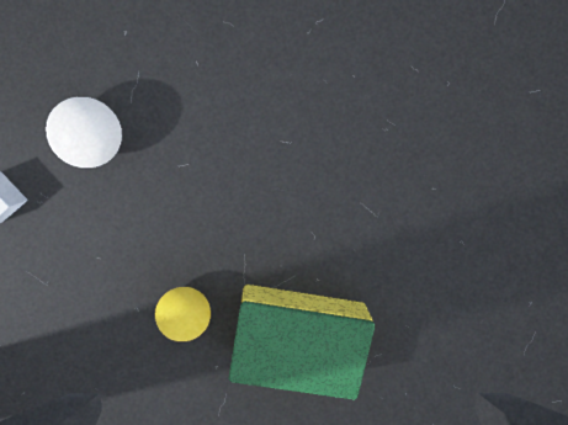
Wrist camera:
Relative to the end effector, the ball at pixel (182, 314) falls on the left.
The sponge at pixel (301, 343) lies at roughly 34.5 centimeters from the camera.
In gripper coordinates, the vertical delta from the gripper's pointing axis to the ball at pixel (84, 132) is 6.1 centimeters up.
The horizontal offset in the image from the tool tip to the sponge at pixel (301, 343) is 0.9 centimeters to the right.
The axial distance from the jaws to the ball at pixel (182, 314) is 20.3 centimeters.
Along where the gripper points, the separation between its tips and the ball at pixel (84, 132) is 19.5 centimeters.
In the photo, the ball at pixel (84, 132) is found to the left of the gripper.
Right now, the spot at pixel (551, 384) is 36.4 centimeters from the gripper tips.
